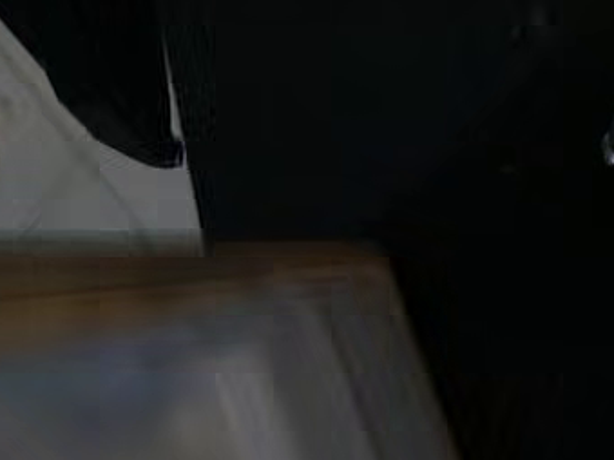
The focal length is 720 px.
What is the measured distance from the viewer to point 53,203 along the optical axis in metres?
0.814

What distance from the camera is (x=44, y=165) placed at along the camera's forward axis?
823mm

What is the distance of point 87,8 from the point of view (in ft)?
0.252

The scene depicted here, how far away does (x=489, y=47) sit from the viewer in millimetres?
597
